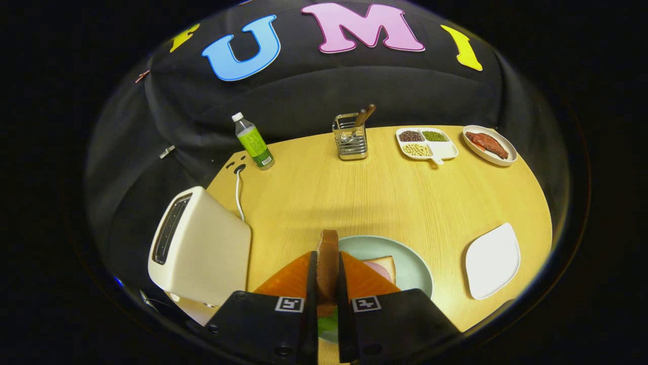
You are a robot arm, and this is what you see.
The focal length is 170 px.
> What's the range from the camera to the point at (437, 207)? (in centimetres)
26.8cm.
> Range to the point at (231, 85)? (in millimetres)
It's about 448mm away.
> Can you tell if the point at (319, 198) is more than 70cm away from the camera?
No
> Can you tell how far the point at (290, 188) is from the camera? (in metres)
Estimated at 0.408m.
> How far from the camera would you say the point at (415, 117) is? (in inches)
That's 20.5in.
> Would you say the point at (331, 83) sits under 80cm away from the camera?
Yes
